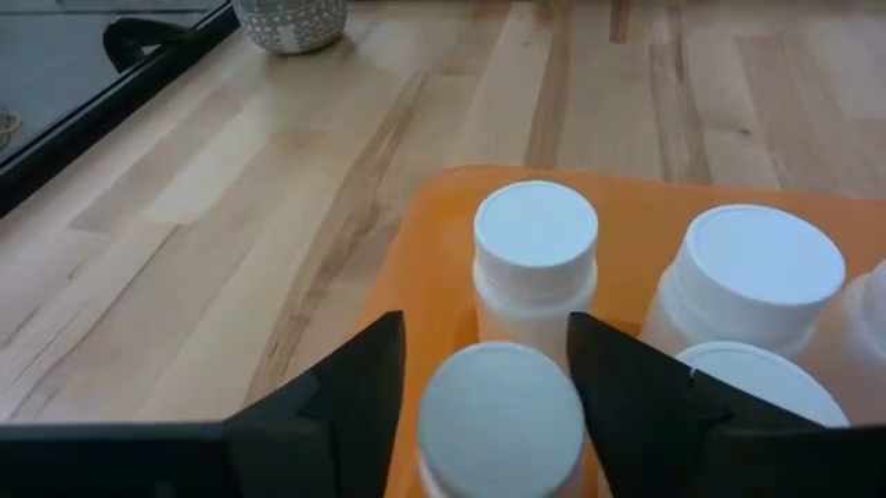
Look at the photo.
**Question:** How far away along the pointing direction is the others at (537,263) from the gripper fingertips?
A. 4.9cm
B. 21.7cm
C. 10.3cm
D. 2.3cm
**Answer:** D.

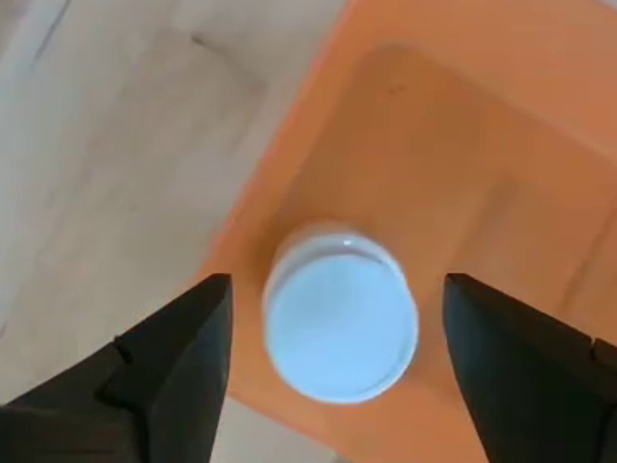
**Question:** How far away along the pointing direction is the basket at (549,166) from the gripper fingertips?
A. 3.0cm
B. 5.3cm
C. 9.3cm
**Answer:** C.

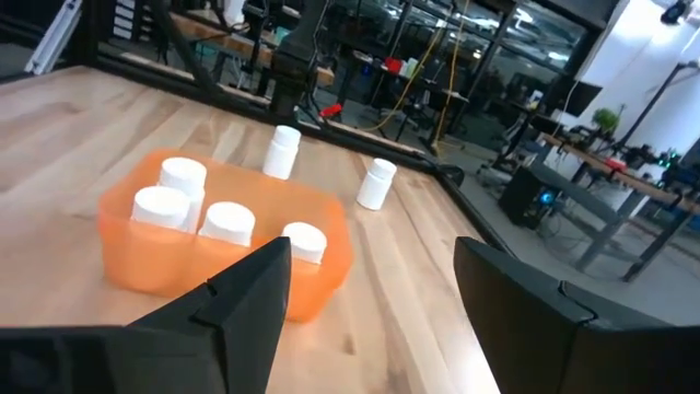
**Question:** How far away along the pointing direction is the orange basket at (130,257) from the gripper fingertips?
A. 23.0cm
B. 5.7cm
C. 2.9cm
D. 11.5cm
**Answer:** D.

